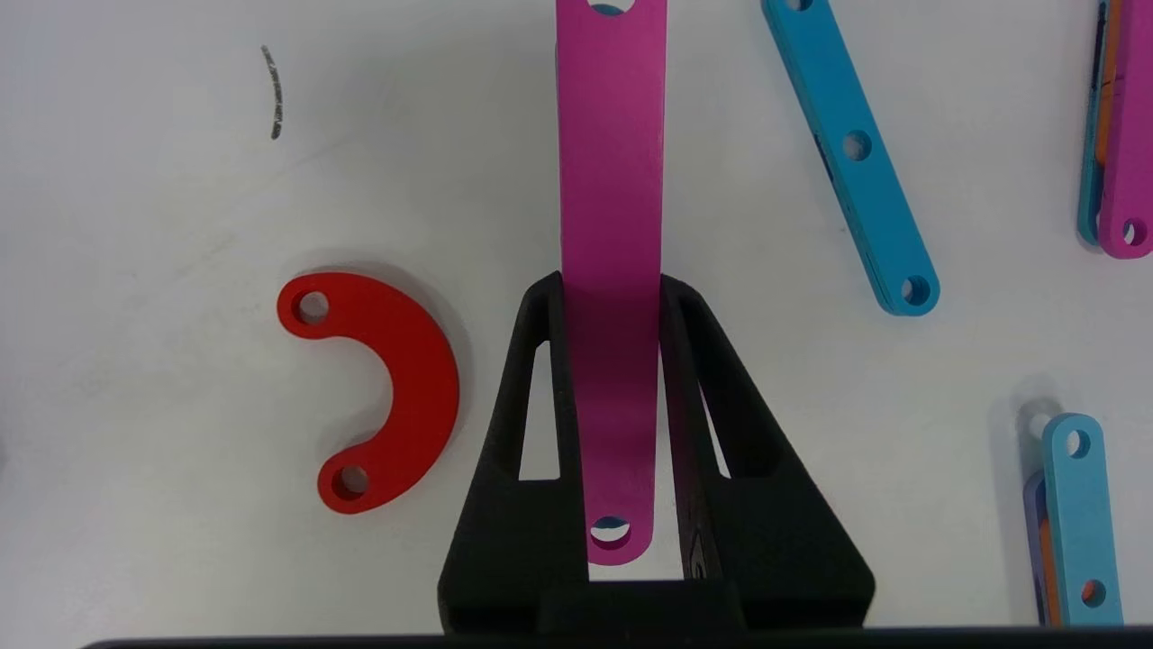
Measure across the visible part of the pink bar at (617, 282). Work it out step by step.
True size ≈ 2.0 cm
Edges: (564, 282), (658, 282)
Size in the image = 658 − 564 = 94 px
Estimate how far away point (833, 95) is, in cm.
18.4
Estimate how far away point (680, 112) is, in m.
0.186
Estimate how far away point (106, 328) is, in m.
0.163
